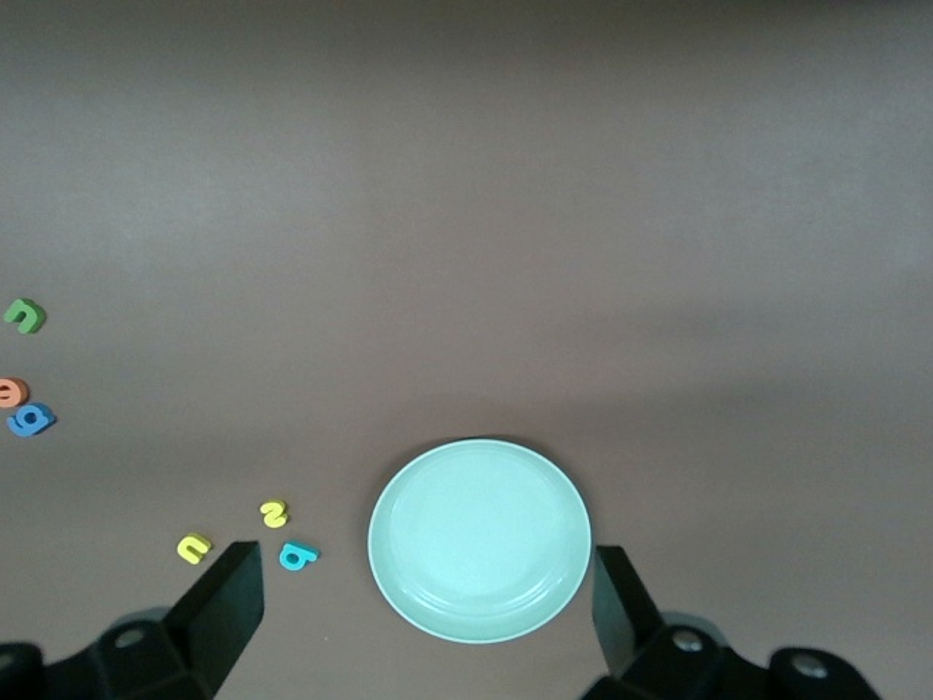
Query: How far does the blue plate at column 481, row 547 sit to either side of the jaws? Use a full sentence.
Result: Lining my fingers up with the blue plate at column 481, row 547 takes a sideways move of 2.5 cm to the right.
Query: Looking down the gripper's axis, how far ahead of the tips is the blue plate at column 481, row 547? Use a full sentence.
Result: For the fingertips to be even with the blue plate at column 481, row 547, the arm must advance 34.1 cm.
